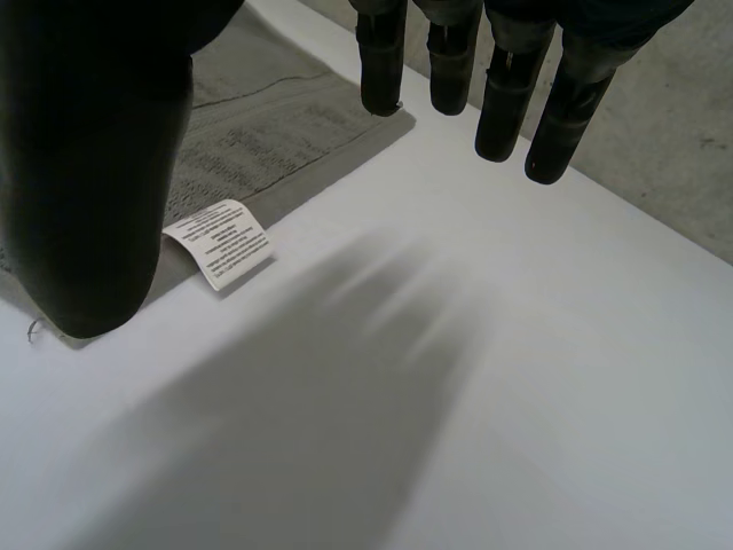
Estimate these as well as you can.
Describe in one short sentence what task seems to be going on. The robot hand seems to be reaching over a table near a grey towel, perhaps to pick it up or fold it.
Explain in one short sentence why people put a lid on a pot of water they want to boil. A lid traps heat, so the water boils faster.
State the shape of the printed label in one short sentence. The label is roughly rectangular and curls a little.
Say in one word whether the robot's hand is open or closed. Open
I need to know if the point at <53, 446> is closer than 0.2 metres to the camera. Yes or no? yes
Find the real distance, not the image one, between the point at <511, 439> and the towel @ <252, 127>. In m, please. roughly 0.253 metres
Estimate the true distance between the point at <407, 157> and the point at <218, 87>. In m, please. roughly 0.163 metres
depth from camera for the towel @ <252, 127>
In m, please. roughly 0.315 metres
